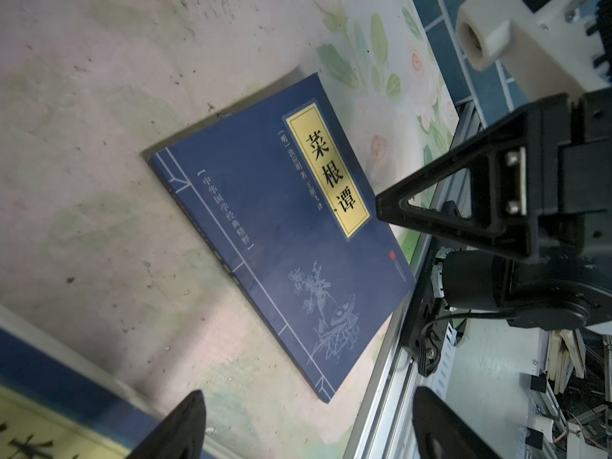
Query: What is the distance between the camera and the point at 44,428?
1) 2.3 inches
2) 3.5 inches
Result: 2) 3.5 inches
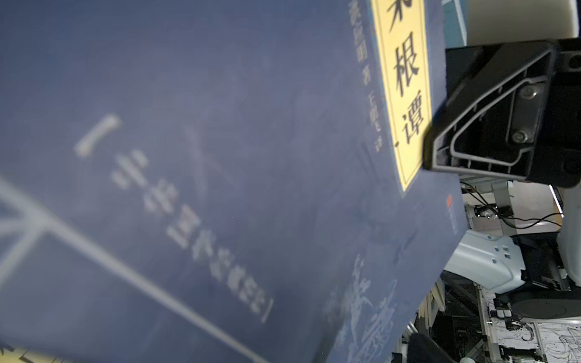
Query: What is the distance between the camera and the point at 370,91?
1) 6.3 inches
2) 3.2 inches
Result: 2) 3.2 inches
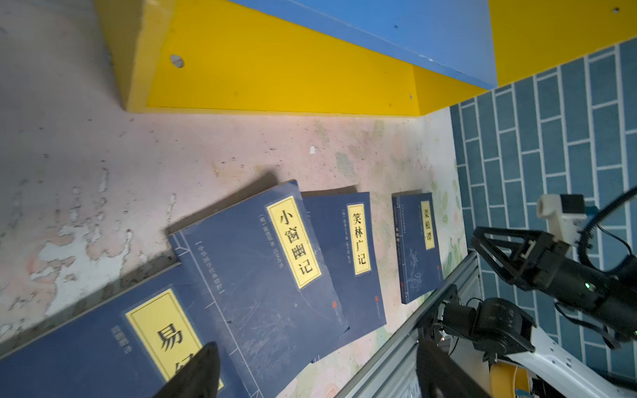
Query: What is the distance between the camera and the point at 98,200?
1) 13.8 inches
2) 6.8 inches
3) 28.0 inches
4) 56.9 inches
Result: 2) 6.8 inches
